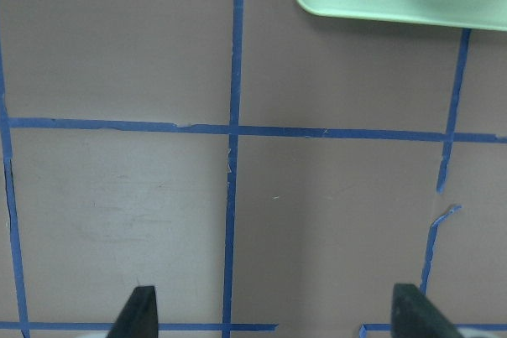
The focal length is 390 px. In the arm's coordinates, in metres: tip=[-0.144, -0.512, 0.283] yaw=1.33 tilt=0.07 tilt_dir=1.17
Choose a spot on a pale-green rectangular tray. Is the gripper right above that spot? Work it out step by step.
Pale-green rectangular tray: at (485, 14)
Going straight down, the gripper lands at: (243, 180)
Error right in the image ≈ 0.253 m
Error up in the image ≈ 0.168 m
Image right, in the arm's axes = (cos(yaw), sin(yaw)) = (cos(1.33), sin(1.33)) = (0.238, 0.971)
Image up, in the arm's axes = (-sin(yaw), cos(yaw)) = (-0.971, 0.238)
Move = error right × image right + error up × image up = 0.253 × (0.238, 0.971) + 0.168 × (-0.971, 0.238) = (-0.103, 0.286) m
Goal = tip + move = (-0.144, -0.512) + (-0.103, 0.286) = (-0.247, -0.226) m
Distance to move = √((-0.103)² + 0.286²) = 0.304 m
Lined up (within 0.02 m)? 0.304 ≥ 0.02, so no
